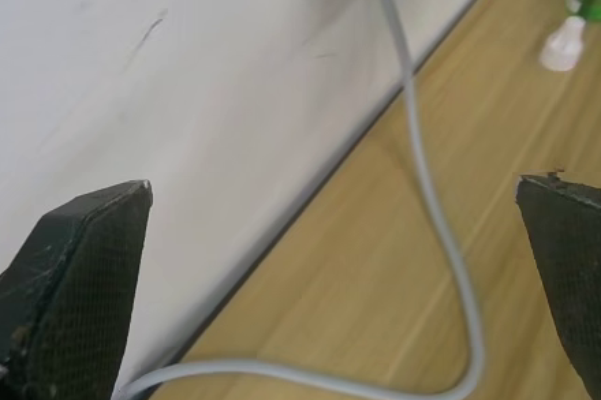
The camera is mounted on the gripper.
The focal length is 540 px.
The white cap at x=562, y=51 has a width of 25 mm.
